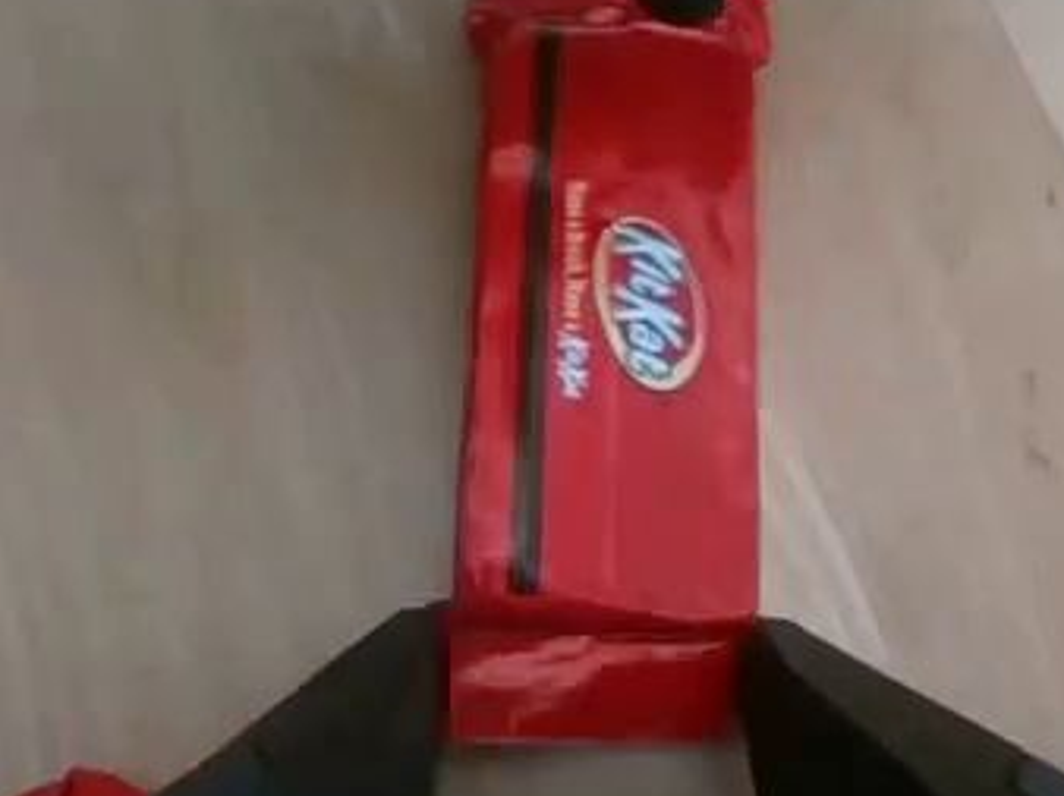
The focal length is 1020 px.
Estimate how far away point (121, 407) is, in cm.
10.8
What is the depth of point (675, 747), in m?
0.103
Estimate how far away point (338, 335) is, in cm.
11.1
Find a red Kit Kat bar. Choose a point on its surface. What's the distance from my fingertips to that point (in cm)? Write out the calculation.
Where the fingertips would meet: at (607, 652), depth ≈ 10.9 cm
Red Kit Kat bar: at (609, 486), depth ≈ 9.8 cm
Ahead = object depth - fingertip depth = 9.8 - 10.9 = -1.1 cm
Right of the fingertips ≈ -0.1 cm
Down from the fingertips ≈ -1.8 cm
Straight-line distance = √(ahead² + right² + down²) = √((-1.1)² + (-0.1)² + (-1.8)²) = 2.1 cm
